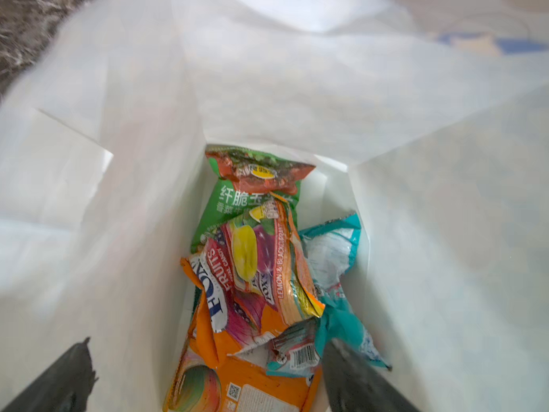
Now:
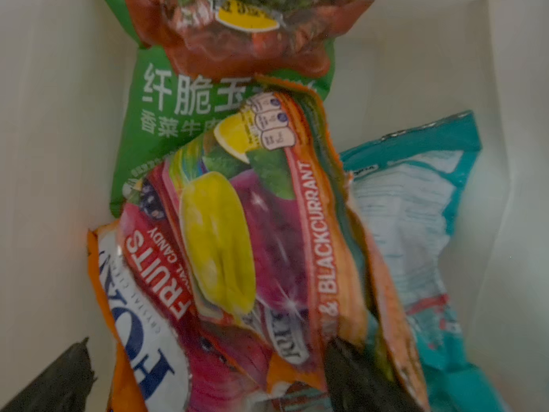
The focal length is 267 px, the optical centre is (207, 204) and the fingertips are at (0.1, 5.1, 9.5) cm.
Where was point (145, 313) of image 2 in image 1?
[214, 281]
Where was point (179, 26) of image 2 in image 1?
[237, 175]
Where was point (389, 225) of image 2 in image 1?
[321, 257]
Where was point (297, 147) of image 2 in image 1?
[279, 219]
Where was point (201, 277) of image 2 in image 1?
[237, 265]
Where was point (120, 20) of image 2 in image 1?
[213, 168]
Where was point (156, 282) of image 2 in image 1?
[218, 272]
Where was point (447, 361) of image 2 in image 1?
[337, 306]
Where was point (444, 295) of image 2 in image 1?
[340, 284]
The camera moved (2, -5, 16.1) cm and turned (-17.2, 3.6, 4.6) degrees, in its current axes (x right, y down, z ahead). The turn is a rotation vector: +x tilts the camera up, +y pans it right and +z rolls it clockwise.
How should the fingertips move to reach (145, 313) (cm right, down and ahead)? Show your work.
Same point in image 1: (214, 281)
Lens distortion: small
Corrected for the turn = (214, 281) rotated by (17.2, -3.6, -4.6) degrees = (200, 199)
Shift in y = 199 - 313 = -114 px
Pixels from centre = 199 - 204 = -5 px
Depth = (focal length · move down - pixels from centre · move ahead) / shift = (267 · (-5) - (-5) · 16.1) / (-114) = (-1335 - (-80.5)) / (-114) = -1254.5 / (-114) = 11.0 cm
Right of the camera ≈ -2.6 cm
Down from the camera ≈ 4.2 cm
Offset = (right, down, depth) - fingertips = (-2.6, 4.2, 11.0) - (0.1, 5.1, 9.5) = (-2.7, -0.9, 1.5) cm
If I closed now, would that point be between the fingertips? no
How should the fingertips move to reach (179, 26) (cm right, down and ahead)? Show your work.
Same point in image 1: (237, 175)
Lens distortion: small, but non-square pixels can throw off triangulation
Estimated depth ≈ 10.5 cm
Right of the camera ≈ -1.1 cm
Down from the camera ≈ -6.5 cm
Offset = (right, down, depth) - fingertips = (-1.1, -6.5, 10.5) - (0.1, 5.1, 9.5) = (-1.2, -11.6, 1.0) cm
If I closed now, would that point be between the fingertips? no
